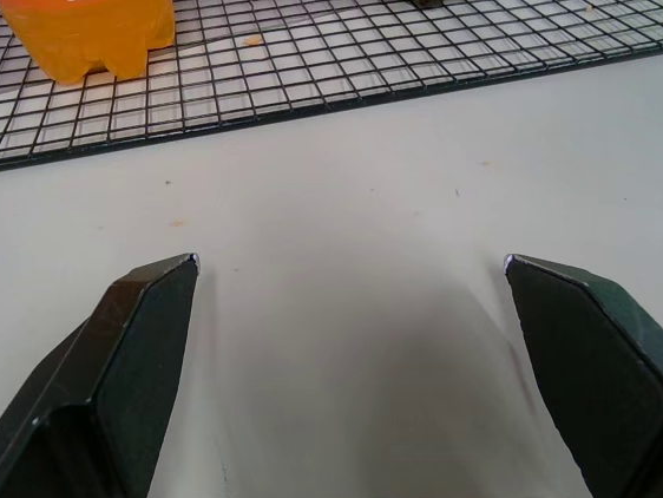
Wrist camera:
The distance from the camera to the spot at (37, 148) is 160 mm.
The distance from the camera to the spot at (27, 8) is 154 mm.
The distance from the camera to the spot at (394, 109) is 169 mm.
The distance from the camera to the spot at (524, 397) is 97 mm.
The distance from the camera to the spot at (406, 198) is 137 mm.
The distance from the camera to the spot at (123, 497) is 66 mm.
